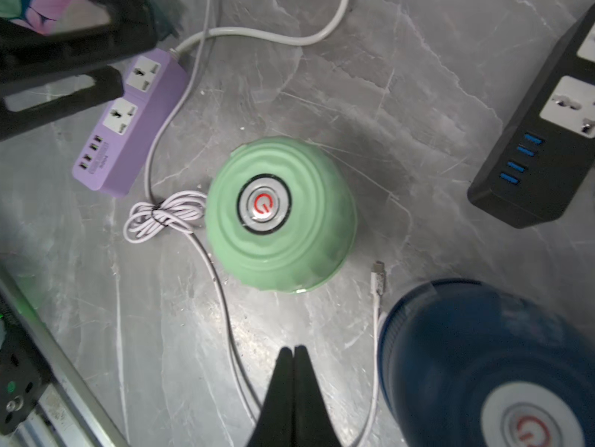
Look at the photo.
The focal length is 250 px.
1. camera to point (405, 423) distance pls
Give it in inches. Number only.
4.2
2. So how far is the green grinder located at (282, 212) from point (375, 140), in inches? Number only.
5.9
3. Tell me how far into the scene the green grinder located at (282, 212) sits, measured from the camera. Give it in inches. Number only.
4.8
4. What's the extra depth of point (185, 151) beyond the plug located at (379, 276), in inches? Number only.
2.5
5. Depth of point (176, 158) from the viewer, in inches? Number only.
10.8
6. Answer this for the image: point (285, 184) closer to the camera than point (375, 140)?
yes
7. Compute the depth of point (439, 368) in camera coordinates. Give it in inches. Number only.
3.9
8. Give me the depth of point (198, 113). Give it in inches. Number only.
10.9
